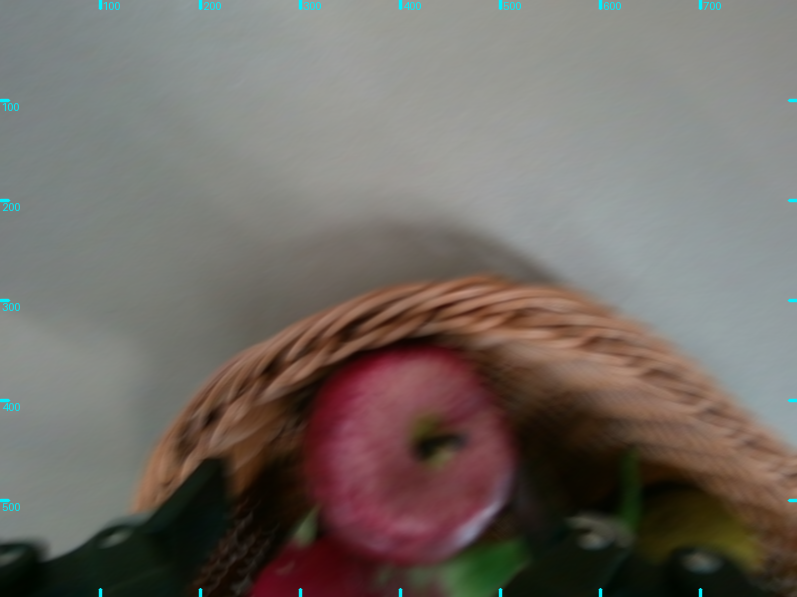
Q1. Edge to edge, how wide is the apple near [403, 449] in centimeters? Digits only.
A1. 6.8

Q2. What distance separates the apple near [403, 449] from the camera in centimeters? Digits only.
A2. 14.8

